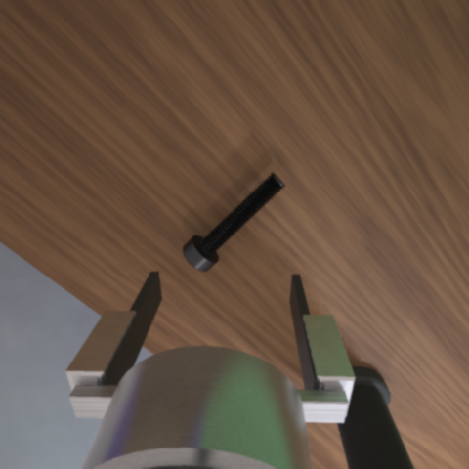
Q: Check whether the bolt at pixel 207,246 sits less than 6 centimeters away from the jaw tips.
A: No.
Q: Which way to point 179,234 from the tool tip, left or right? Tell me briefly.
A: Left, judging by the image.
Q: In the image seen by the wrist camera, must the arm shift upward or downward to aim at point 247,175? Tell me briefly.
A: Needs to go up.
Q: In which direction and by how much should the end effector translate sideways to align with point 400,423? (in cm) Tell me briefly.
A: Should be 24.0 centimeters right.
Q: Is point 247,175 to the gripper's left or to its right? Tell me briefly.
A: Right.
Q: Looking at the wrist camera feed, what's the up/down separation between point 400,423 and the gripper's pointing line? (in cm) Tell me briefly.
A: 34.5 centimeters down in the tool frame.
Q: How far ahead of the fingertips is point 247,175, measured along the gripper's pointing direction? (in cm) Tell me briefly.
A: 15.4 centimeters more.
